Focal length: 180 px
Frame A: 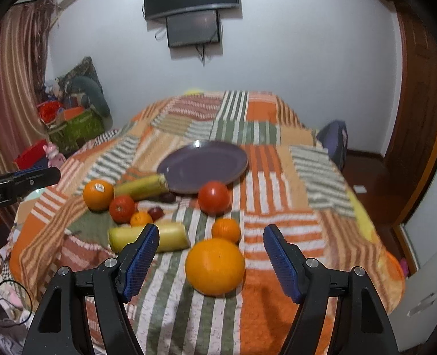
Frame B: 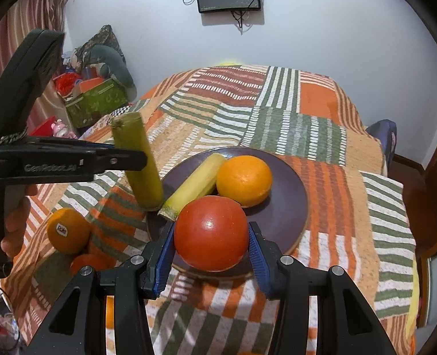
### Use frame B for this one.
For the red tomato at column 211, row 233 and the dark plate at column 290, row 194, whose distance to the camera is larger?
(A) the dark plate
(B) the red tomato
(A) the dark plate

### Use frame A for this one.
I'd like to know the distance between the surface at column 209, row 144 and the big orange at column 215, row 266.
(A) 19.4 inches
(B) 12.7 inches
(B) 12.7 inches

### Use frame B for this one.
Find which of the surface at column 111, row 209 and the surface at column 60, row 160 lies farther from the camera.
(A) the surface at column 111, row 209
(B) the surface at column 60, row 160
(A) the surface at column 111, row 209

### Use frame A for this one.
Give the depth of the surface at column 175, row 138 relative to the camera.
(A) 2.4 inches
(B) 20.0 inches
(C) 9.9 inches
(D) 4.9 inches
(B) 20.0 inches

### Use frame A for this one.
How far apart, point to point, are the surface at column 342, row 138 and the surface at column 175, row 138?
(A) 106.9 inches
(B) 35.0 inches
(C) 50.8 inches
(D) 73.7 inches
(C) 50.8 inches

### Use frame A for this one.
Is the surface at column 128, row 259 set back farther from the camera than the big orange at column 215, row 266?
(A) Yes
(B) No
(B) No

